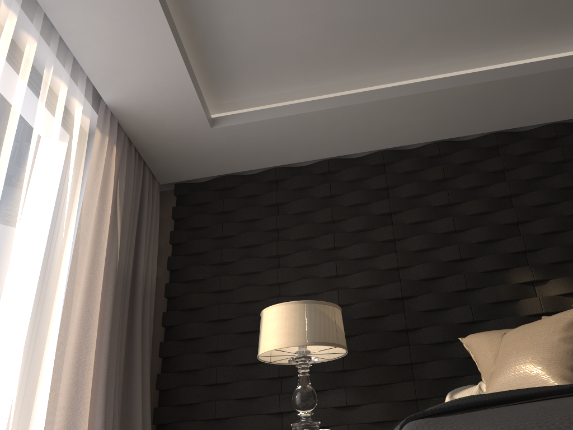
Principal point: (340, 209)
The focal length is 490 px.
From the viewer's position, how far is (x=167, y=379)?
10.2 ft

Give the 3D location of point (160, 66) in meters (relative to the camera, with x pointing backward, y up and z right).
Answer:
(-2.69, 0.78, -0.98)

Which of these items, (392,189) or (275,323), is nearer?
(275,323)

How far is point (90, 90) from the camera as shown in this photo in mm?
2812

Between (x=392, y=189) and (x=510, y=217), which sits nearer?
(x=510, y=217)

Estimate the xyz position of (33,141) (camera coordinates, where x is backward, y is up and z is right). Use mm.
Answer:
(-2182, 302, -1362)

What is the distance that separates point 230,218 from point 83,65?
4.53 ft

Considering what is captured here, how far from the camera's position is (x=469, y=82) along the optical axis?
9.90 ft

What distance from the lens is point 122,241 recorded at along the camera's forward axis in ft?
9.70

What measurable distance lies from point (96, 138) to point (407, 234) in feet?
6.47

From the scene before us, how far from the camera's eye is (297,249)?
3360mm

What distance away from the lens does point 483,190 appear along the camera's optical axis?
10.9ft

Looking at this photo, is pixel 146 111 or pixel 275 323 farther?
pixel 146 111

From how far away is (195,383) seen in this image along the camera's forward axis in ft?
10.1

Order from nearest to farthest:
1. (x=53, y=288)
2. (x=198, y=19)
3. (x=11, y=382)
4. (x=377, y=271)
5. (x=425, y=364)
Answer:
(x=11, y=382) → (x=53, y=288) → (x=198, y=19) → (x=425, y=364) → (x=377, y=271)

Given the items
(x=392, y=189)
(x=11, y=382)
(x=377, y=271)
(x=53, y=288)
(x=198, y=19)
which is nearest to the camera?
(x=11, y=382)

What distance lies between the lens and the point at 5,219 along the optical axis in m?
2.00

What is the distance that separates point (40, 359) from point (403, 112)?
2394mm

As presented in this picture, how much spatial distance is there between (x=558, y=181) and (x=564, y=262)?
557 millimetres

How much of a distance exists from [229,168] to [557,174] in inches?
90.2

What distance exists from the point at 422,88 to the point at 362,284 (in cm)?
129

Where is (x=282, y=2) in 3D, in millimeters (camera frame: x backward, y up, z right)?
(-2597, 1094, -304)

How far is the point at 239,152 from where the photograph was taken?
11.4ft
